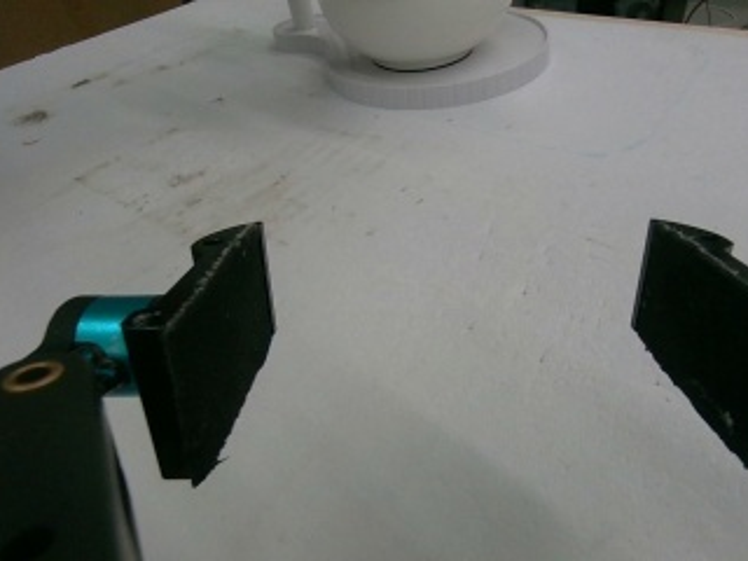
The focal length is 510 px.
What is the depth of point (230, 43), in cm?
48.5
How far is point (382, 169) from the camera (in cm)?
27.9
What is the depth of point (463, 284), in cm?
20.8
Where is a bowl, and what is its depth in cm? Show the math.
Location: (412, 33)
Edge pixels: (337, 35), (487, 35)
Size in pixels = 487 - 337 = 150 px
Real size: about 9.9 cm
Depth = focal length * real size / size in pixels = 510 * 9.9 / 150 = 33.7 cm
